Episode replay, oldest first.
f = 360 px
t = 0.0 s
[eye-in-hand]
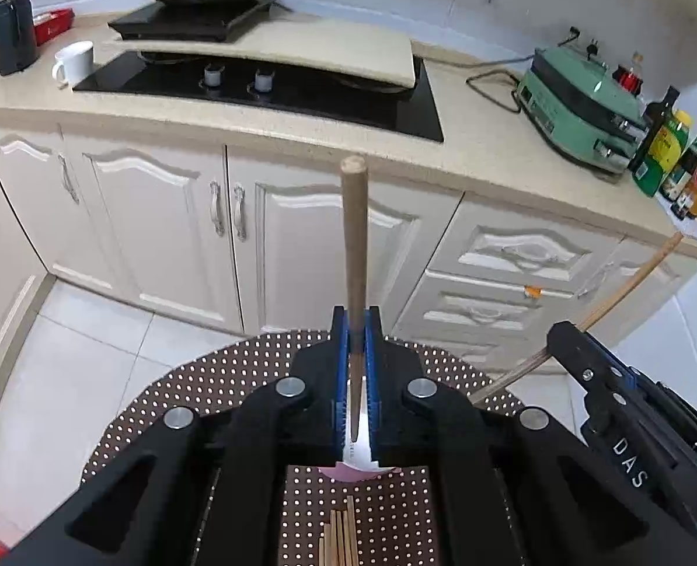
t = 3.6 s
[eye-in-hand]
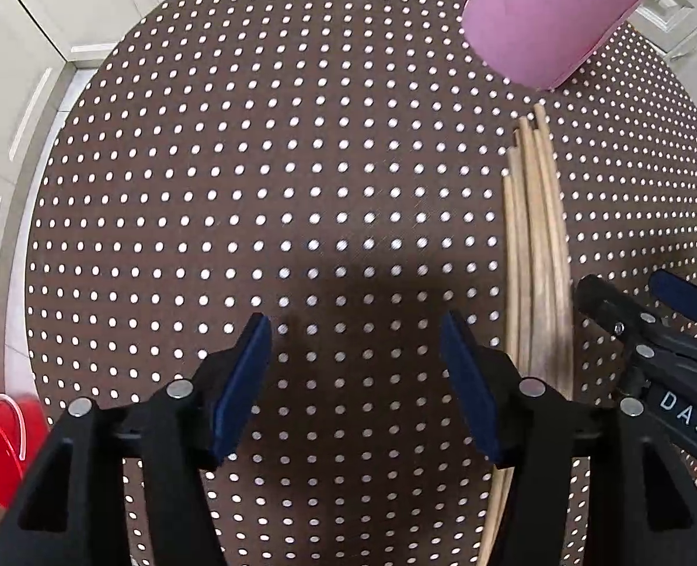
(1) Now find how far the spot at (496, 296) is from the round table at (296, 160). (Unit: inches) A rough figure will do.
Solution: 4
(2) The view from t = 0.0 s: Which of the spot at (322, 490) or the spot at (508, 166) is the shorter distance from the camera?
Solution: spot at (322, 490)
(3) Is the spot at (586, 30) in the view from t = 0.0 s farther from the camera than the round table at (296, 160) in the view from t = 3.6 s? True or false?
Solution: true
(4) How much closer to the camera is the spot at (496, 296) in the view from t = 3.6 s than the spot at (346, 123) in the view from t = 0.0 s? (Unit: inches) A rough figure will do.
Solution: 15
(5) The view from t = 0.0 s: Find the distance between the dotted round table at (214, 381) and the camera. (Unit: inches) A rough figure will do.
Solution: 14
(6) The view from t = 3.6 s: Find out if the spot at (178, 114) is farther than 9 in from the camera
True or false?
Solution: false
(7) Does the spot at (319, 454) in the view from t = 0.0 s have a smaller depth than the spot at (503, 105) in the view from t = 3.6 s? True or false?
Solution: true
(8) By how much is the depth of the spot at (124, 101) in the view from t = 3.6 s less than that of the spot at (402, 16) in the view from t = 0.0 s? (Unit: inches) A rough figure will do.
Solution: 24
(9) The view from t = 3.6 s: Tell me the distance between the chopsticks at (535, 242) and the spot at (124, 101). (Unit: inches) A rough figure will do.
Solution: 9
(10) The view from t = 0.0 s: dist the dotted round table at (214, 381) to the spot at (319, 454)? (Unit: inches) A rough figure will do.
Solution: 13
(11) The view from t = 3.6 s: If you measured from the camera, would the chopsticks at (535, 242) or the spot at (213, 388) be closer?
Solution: spot at (213, 388)
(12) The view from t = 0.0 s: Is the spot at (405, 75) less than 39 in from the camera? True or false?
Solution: true
